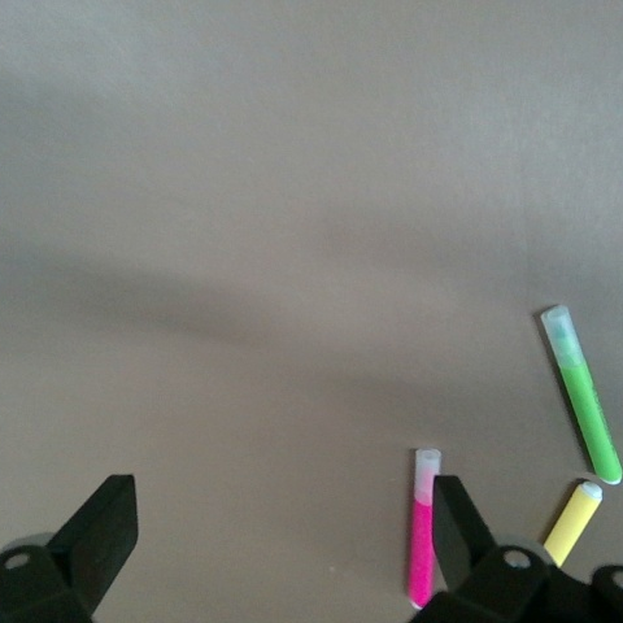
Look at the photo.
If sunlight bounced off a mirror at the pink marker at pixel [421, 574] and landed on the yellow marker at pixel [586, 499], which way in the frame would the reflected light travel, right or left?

Right

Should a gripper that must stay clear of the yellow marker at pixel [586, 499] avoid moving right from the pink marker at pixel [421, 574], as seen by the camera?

Yes

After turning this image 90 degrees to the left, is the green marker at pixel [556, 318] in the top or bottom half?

Top

